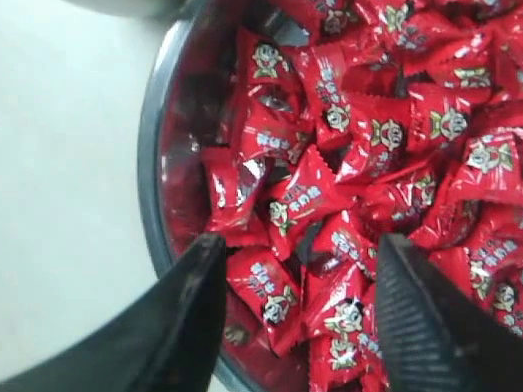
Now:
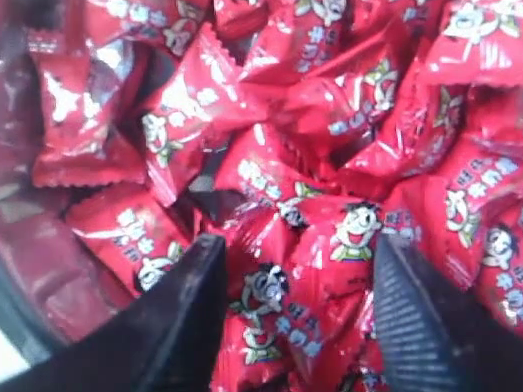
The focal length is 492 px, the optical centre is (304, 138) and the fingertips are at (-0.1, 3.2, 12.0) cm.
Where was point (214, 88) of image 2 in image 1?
[318, 187]
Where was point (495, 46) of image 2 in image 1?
[497, 176]
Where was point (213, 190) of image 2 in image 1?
[313, 251]
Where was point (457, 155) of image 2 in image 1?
[477, 237]
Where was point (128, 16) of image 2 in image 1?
[268, 144]
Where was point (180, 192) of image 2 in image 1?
[291, 252]
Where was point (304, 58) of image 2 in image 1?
[375, 170]
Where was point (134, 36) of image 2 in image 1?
[269, 154]
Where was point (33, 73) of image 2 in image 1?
[203, 174]
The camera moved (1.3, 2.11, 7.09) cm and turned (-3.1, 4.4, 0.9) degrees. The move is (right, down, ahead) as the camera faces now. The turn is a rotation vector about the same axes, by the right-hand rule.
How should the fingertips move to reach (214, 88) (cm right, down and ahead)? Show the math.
In image 1: (318, 187)
Lens distortion: small
Without the rotation = (318, 187) rotated by (3.1, -4.4, -0.9) degrees = (281, 160)
Parallax in y = 160 - 88 = 72 px
Pixels from centre = 160 - 138 = 22 px
Depth = (focal length * move down - pixels from centre * move ahead) / parallax = (492 * 2.11 - 22 * 7.09) / 72 = (1038.12 - 155.98) / 72 = 882.14 / 72 = 12.3 cm
Right of the camera = (x - centre x) * depth / focal length = (214 - 304) * 12.3 / 492 = -2.2 cm
Down from the camera = (y - centre y) * depth / focal length = (88 - 138) * 12.3 / 492 = -1.2 cm
From the fingertips = (right, down, depth) - fingertips = (-2.2, -1.2, 12.3) - (-0.1, 3.2, 12.0) = (-2.1, -4.4, 0.3) cm
Between the fingers? no
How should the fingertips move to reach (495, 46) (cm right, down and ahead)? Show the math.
In image 1: (497, 176)
Lens distortion: small
Without the rotation = (497, 176) rotated by (3.1, -4.4, -0.9) degrees = (455, 146)
Parallax in y = 146 - 46 = 100 px
Pixels from centre = 146 - 138 = 8 px
Depth = (focal length * move down - pixels from centre * move ahead) / parallax = (492 * 2.11 - 8 * 7.09) / 100 = (1038.12 - 56.72) / 100 = 981.4 / 100 = 9.8 cm
Right of the camera = (x - centre x) * depth / focal length = (495 - 304) * 9.8 / 492 = 3.8 cm
Down from the camera = (y - centre y) * depth / focal length = (46 - 138) * 9.8 / 492 = -1.8 cm
From the fingertips = (right, down, depth) - fingertips = (3.8, -1.8, 9.8) - (-0.1, 3.2, 12.0) = (3.9, -5.0, -2.2) cm
Between the fingers? no
